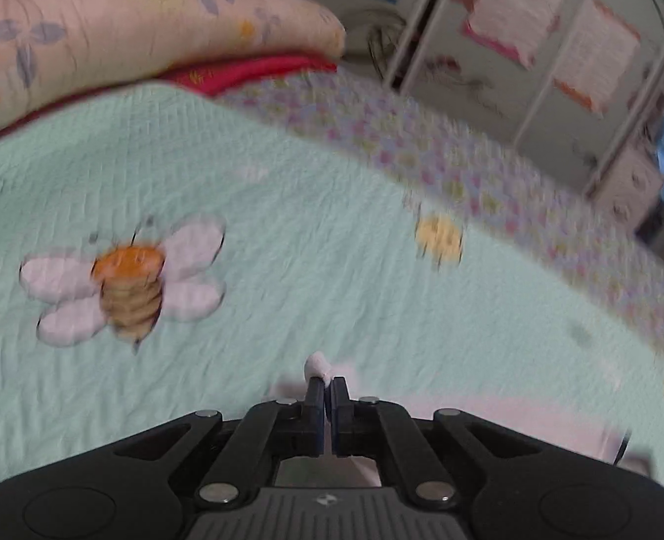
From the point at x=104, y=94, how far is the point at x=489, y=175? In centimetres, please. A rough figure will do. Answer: 83 cm
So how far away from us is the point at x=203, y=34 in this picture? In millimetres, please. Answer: 561 mm
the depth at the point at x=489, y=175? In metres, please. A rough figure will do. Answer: 0.83 m
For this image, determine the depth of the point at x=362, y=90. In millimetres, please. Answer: 1030 mm
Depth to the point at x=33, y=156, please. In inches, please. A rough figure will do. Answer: 13 in
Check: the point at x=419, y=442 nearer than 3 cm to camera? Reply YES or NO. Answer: NO
